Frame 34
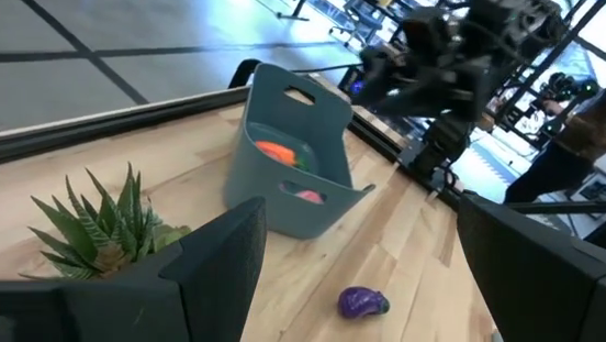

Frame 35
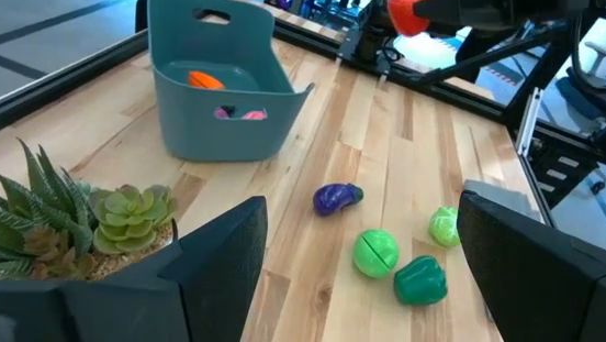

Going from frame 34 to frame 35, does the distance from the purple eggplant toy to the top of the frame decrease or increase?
decrease

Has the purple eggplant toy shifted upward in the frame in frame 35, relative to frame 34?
yes

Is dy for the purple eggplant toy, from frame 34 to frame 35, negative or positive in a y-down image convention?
negative

